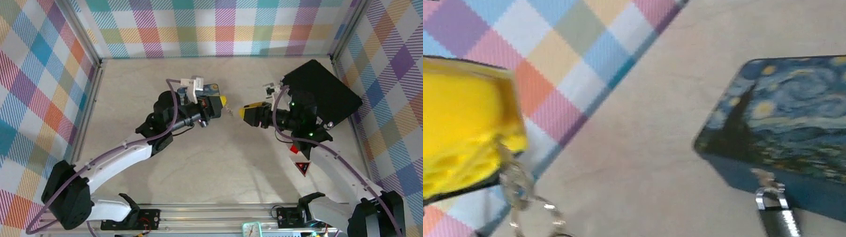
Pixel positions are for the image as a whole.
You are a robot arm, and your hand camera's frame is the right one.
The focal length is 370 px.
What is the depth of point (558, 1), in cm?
75.4
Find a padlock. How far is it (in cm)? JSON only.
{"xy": [778, 218], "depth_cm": 32.9}
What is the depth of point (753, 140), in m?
0.34
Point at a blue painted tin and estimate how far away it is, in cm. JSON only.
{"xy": [823, 131], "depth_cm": 29.5}
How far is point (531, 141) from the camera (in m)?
0.80
